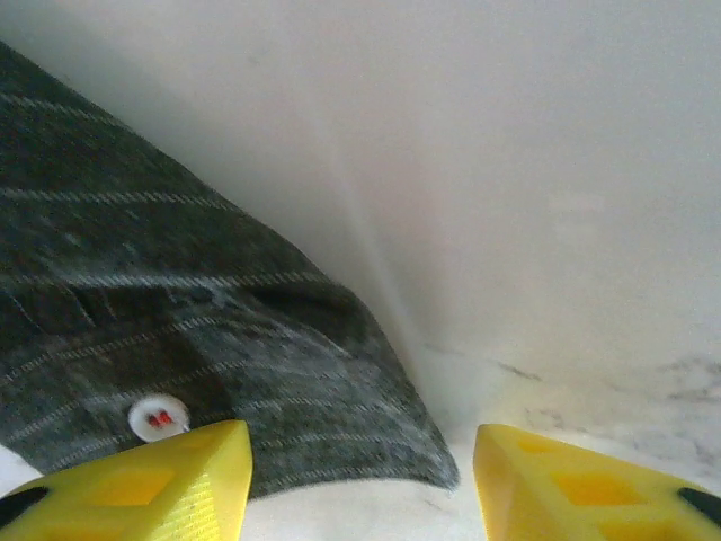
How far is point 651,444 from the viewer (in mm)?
97

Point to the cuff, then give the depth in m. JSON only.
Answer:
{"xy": [247, 338], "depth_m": 0.077}

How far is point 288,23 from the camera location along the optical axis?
6.2cm

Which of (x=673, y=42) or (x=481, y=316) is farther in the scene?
(x=481, y=316)

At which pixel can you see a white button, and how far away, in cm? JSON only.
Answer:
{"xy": [158, 417], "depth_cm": 8.4}

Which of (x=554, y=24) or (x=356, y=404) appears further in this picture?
(x=356, y=404)

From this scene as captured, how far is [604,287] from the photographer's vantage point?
0.079m

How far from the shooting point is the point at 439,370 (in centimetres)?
9.0

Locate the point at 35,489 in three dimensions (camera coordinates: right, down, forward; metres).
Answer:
(-0.046, 0.031, 0.063)

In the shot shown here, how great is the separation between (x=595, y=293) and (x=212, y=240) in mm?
67

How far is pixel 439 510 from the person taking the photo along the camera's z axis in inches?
4.37

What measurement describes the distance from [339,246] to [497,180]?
0.028 m

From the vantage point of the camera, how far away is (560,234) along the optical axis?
2.96 inches

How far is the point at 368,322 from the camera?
8.2 cm

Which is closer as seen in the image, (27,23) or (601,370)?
(27,23)

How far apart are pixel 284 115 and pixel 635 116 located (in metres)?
0.053

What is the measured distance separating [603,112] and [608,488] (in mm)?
58

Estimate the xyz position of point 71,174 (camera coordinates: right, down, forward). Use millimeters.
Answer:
(-42, -15, 64)

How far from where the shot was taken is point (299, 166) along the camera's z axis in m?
0.072
